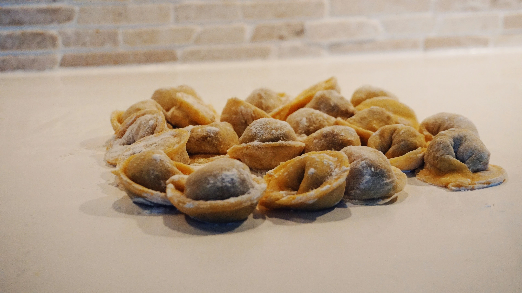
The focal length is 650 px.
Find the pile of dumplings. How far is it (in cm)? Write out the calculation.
Location: (289, 149)
Edge pixels: (107, 152), (486, 149)
Size in the image = √((486 − 107)² + (152 − 149)²) = 379 px
True size ≈ 16.5 cm
Depth = focal length × true size ÷ size in the image = 650 × 16.5 ÷ 379 = 28.3 cm
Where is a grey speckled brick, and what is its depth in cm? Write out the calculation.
Location: (117, 58)
Edge pixels: (62, 60), (177, 55)
Size in the image = √((177 − 62)² + (60 − 55)²) = 115 px
True size ≈ 10.4 cm
Depth = focal length × true size ÷ size in the image = 650 × 10.4 ÷ 115 = 58.8 cm
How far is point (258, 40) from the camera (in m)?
0.611
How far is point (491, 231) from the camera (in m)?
0.236
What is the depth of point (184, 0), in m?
0.581
